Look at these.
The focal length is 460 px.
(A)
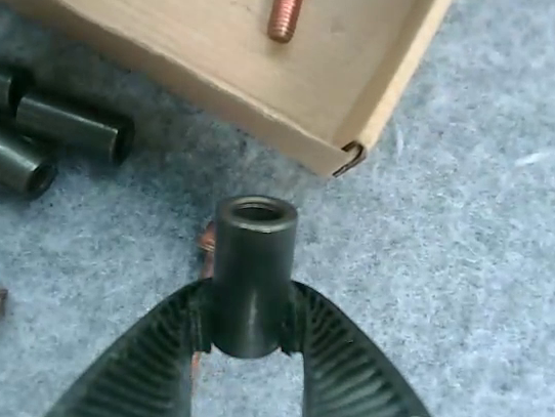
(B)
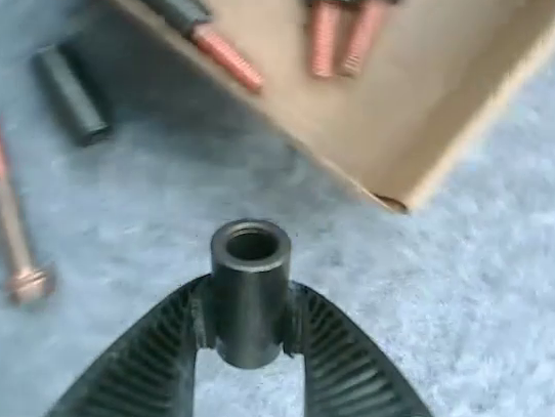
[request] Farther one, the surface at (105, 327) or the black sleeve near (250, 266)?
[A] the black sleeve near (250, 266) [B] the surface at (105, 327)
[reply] B
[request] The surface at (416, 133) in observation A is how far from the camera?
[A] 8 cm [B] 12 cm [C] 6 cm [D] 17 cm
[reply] D
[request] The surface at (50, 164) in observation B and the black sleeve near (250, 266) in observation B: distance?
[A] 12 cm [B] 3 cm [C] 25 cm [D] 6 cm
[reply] A
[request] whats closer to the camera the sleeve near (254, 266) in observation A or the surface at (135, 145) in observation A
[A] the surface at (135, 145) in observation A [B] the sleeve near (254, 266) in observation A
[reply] B
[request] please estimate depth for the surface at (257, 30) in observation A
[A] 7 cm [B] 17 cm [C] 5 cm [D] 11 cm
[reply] B
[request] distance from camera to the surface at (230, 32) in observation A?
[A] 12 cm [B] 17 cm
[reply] B
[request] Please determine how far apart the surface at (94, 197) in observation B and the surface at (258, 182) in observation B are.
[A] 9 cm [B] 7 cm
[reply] B
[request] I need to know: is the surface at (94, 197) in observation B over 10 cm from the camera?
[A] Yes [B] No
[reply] A
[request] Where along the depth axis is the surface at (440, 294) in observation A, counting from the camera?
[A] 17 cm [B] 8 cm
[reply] A
